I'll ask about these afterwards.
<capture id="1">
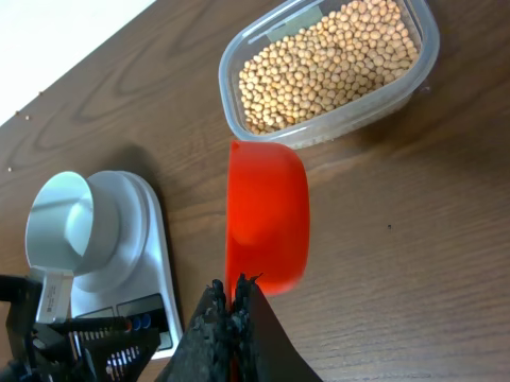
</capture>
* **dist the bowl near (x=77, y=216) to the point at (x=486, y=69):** 42.6 cm
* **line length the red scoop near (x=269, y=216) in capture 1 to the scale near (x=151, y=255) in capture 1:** 27.8 cm
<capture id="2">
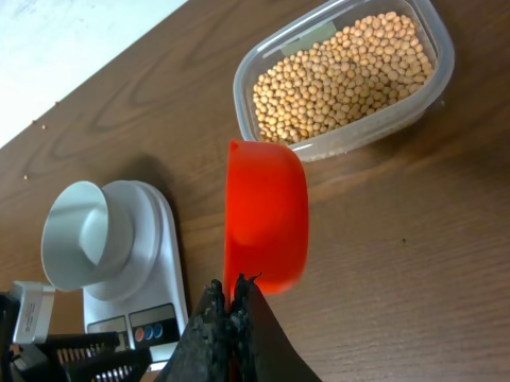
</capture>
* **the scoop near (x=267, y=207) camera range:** 11.3 cm
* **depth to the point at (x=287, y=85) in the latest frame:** 30.7 cm
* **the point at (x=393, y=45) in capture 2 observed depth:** 27.5 cm
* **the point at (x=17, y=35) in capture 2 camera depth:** 45.5 cm
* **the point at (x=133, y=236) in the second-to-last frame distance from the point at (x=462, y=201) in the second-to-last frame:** 29.8 cm
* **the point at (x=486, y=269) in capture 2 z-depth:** 25.7 cm
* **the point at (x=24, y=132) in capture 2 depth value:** 63.4 cm
